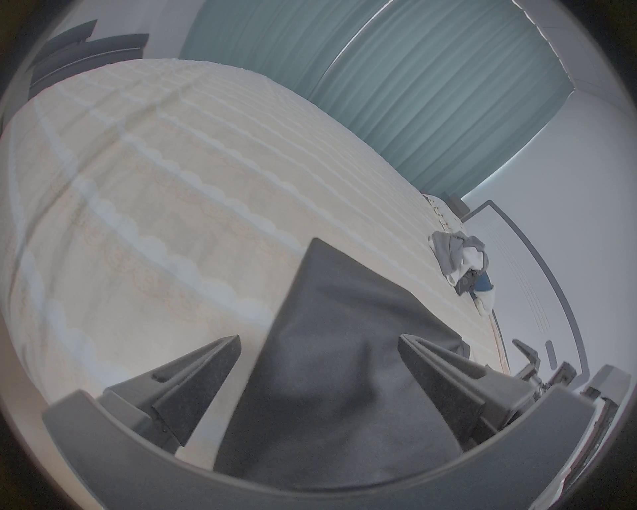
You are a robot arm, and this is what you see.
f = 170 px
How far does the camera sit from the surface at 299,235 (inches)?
About 6.8 in.

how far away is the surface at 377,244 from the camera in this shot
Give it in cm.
About 26.3 cm.

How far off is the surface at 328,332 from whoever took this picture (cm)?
About 12.1 cm.

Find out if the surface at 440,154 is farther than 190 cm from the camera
No.

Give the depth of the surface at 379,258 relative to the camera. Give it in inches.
About 9.6 in.

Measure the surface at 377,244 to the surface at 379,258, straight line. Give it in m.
About 0.029 m.

